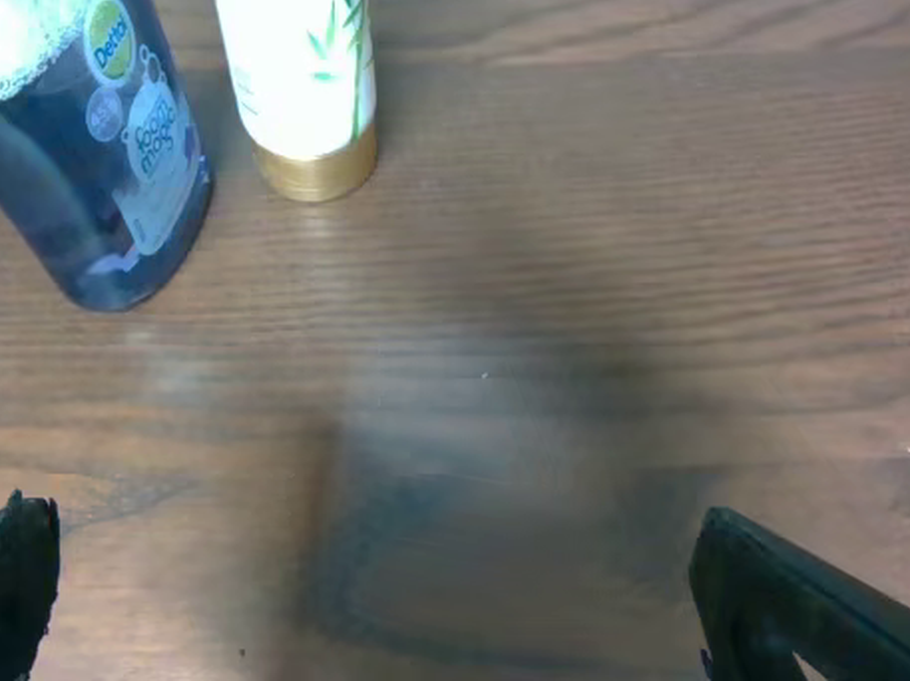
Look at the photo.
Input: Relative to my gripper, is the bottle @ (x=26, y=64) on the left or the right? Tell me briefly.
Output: Left for the bottle @ (x=26, y=64).
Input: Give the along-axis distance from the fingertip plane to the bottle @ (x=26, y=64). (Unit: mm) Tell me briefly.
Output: Approximately 90 mm.
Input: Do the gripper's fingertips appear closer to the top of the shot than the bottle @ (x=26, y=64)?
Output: No.
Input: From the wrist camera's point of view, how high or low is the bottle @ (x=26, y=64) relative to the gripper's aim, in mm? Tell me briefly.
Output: 63 mm up in the tool frame.
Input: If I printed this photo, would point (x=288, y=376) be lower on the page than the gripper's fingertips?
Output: No.
